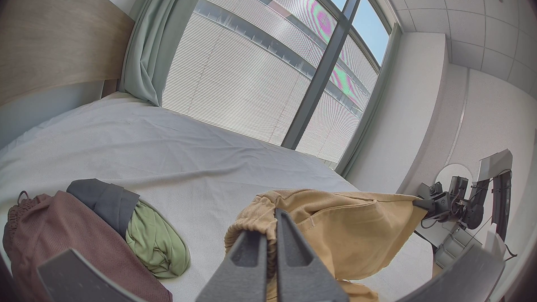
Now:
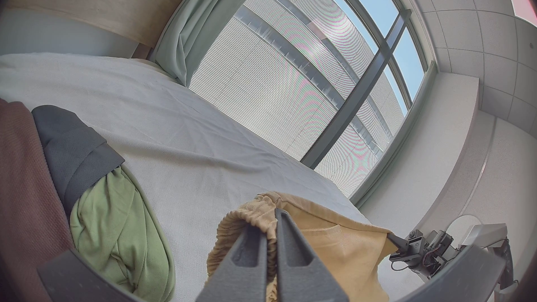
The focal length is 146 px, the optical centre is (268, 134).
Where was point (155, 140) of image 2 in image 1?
[151, 172]
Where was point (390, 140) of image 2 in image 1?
[367, 101]
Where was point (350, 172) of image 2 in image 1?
[334, 138]
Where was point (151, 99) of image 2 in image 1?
[136, 135]
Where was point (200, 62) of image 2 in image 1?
[166, 78]
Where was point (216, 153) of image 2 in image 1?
[199, 163]
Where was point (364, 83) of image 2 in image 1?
[330, 53]
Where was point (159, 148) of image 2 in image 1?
[156, 177]
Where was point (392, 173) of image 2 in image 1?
[375, 131]
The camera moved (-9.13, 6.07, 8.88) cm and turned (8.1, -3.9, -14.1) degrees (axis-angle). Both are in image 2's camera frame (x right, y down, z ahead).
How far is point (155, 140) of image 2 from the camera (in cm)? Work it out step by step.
Match in image 1: (151, 172)
Lens distortion: too large to triangulate
Estimated depth ≈ 25.5 cm
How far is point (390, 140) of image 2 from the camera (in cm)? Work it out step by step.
Match in image 1: (367, 101)
Lens distortion: too large to triangulate
Estimated depth ≈ 163.3 cm
